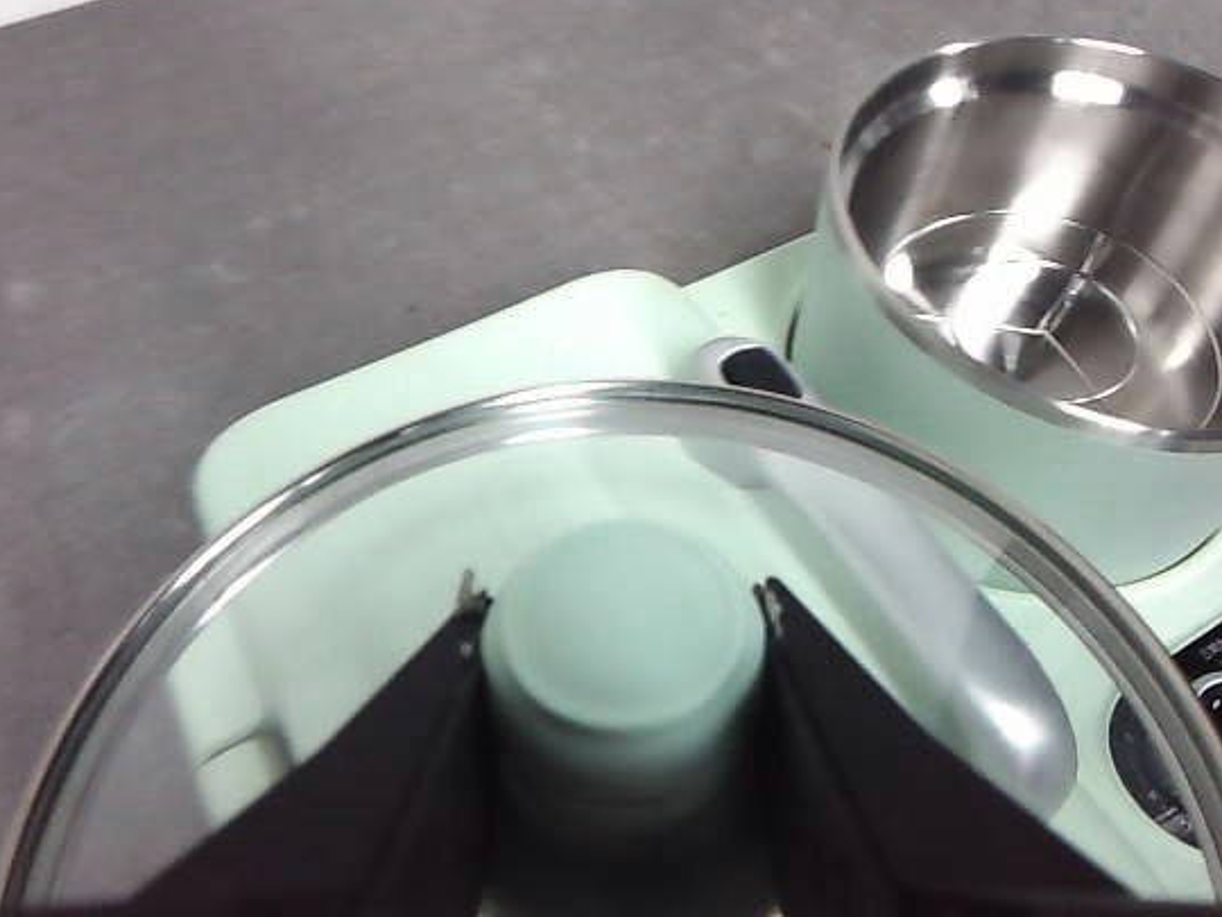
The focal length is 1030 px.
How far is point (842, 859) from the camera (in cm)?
7.8
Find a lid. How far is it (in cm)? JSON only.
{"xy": [732, 598], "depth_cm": 10.9}
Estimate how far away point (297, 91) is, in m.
0.530
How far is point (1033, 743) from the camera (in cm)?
22.3
